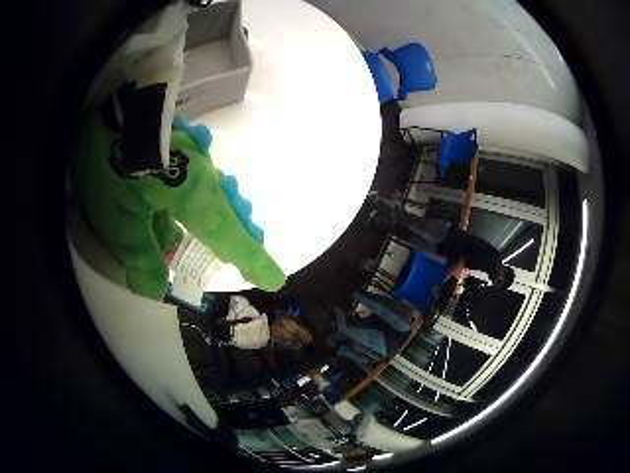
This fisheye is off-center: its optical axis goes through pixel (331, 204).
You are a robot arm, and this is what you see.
From the look of it, the desk at <315, 148> is 45.4 centimetres from the camera.
The camera sees the point at <377, 133> at a depth of 60.4 centimetres.
The z-distance from the camera to the point at <424, 77> is 82.7 centimetres.
The depth of the point at <416, 99> is 168.1 centimetres.
From the look of it, the point at <414, 298> is 104.5 centimetres from the camera.
Of the point at <351, 249> and the point at <416, 302>, the lower depth value goes to the point at <416, 302>.
The range from the camera to the point at <377, 308> is 109.0 centimetres.
In the real scene, the point at <377, 133> and the desk at <315, 148> are separated by 31.9 centimetres, point to point.
